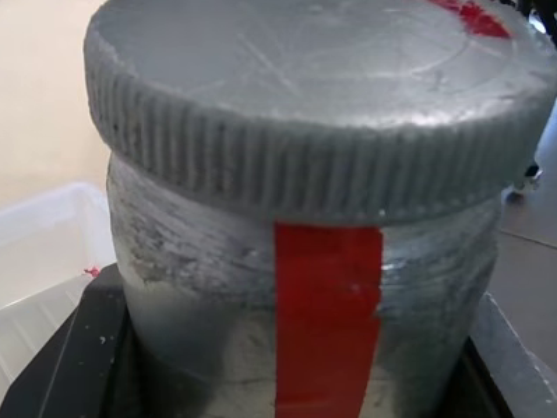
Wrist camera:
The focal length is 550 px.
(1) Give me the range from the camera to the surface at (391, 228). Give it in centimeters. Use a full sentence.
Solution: The surface at (391, 228) sits 5.3cm from the camera.
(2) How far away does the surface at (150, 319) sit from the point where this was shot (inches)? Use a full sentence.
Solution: In this image, the depth of the surface at (150, 319) is roughly 2.5in.
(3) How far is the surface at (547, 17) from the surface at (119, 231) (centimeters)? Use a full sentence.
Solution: Going straight from the surface at (547, 17) to the surface at (119, 231) covers 28.6cm.
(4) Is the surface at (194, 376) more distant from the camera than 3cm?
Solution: Yes.
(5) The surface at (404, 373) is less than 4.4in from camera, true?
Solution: Yes.
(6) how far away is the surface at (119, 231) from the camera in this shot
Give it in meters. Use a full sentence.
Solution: Relative to the camera, the surface at (119, 231) sits at a depth of 0.062m.
